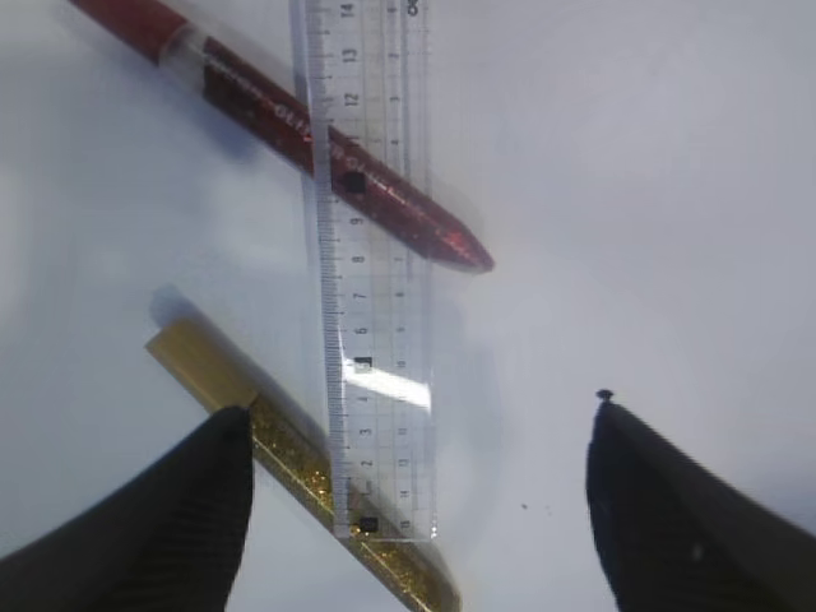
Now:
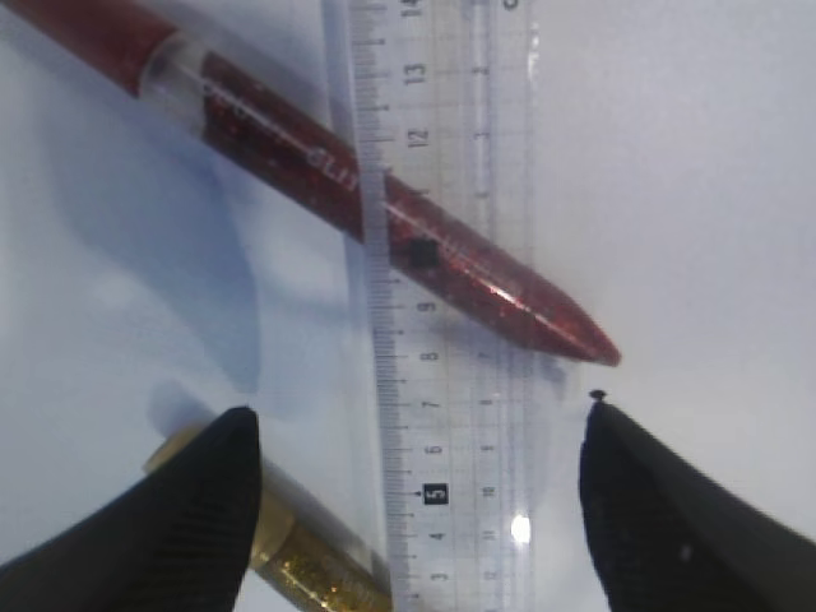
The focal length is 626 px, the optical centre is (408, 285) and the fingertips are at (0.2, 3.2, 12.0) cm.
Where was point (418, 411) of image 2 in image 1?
[351, 300]
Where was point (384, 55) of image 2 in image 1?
[329, 42]
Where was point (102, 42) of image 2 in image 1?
[137, 26]
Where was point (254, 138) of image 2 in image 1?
[238, 96]
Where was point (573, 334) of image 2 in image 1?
[461, 247]
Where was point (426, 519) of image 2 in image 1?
[356, 385]
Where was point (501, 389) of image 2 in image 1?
[411, 285]
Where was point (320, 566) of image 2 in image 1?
[277, 428]
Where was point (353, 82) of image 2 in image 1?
[307, 59]
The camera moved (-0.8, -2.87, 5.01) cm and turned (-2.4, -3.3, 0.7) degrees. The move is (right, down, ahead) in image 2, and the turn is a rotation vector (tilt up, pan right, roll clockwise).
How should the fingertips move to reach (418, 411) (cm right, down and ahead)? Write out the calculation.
In image 1: (351, 300)
Lens distortion: small
Corrected for the turn = (351, 300) rotated by (2.4, 3.3, -0.7) degrees = (387, 274)
Shift in y = 274 - 411 = -137 px
Pixels from centre = 274 - 285 = -11 px
Depth = (focal length × move down - pixels from centre × move ahead) / shift = (626 × (-2.87) - (-11) × 5.01) / (-137) = (-1796.62 - (-55.11)) / (-137) = -1741.51 / (-137) = 12.7 cm
Right of the camera = (x - centre x) × depth / focal length = (418 - 408) × 12.7 / 626 = 0.2 cm
Down from the camera = (y - centre y) × depth / focal length = (411 - 285) × 12.7 / 626 = 2.6 cm
Offset = (right, down, depth) - fingertips = (0.2, 2.6, 12.7) - (0.2, 3.2, 12.0) = (0.0, -0.6, 0.7) cm
Would the fingertips close on that exact spot? maybe
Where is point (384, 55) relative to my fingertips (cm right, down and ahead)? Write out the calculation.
In image 1: (329, 42)
Lens distortion: small
Corrected for the turn = (329, 42) rotated by (2.4, 3.3, -0.7) degrees = (361, 14)
Shift in y = 14 - 55 = -41 px
Pixels from centre = 14 - 285 = -271 px
Depth = (focal length × move down - pixels from centre × move ahead) / shift = (626 × (-2.87) - (-271) × 5.01) / (-41) = (-1796.62 - (-1357.71)) / (-41) = -438.91 / (-41) = 10.7 cm
Right of the camera = (x - centre x) × depth / focal length = (384 - 408) × 10.7 / 626 = -0.4 cm
Down from the camera = (y - centre y) × depth / focal length = (55 - 285) × 10.7 / 626 = -3.9 cm
Offset = (right, down, depth) - fingertips = (-0.4, -3.9, 10.7) - (0.2, 3.2, 12.0) = (-0.6, -7.1, -1.3) cm
Would the fingertips close on that exact spot? no
